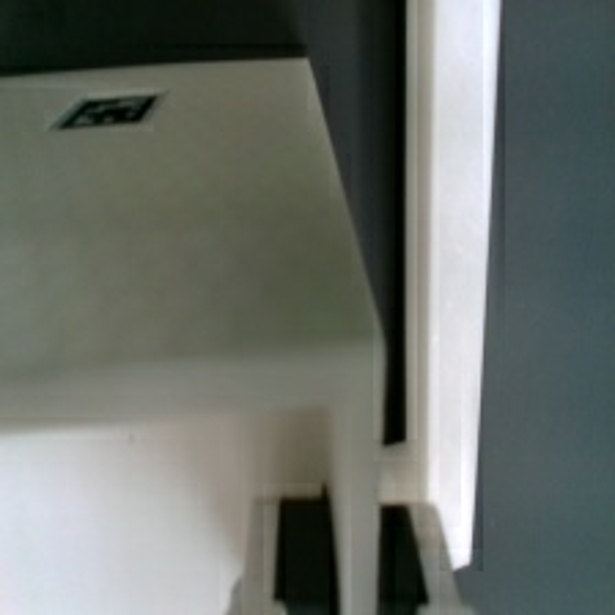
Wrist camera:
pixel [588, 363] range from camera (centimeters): 20.4
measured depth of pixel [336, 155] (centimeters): 16.8
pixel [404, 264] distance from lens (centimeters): 18.2
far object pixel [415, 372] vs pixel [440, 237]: pixel [415, 372]
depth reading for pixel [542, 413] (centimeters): 20.9
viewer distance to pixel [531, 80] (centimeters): 16.9
